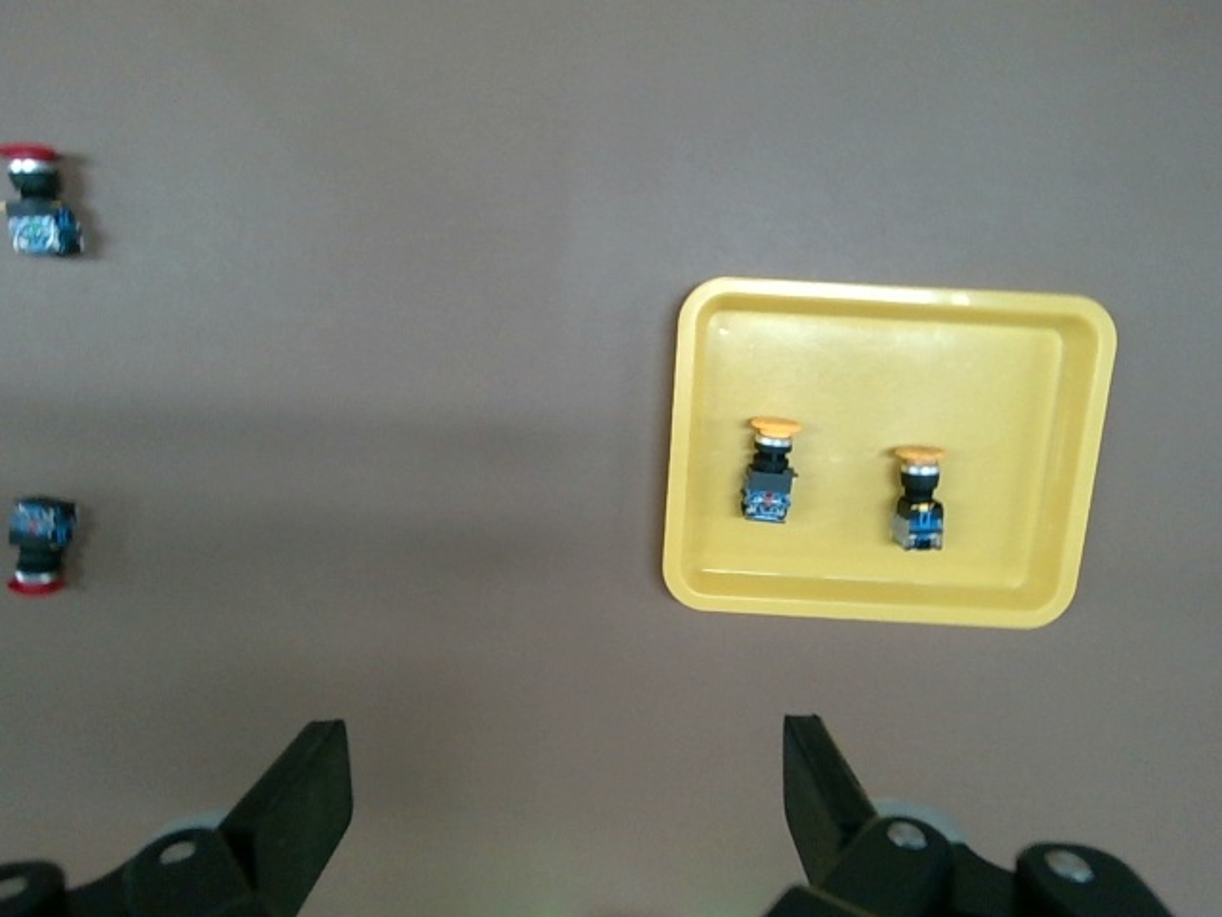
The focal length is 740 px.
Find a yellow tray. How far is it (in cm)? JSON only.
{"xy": [990, 377], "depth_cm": 58.7}
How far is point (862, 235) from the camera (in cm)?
56.9
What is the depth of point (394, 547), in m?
0.624
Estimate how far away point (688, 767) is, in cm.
65.3
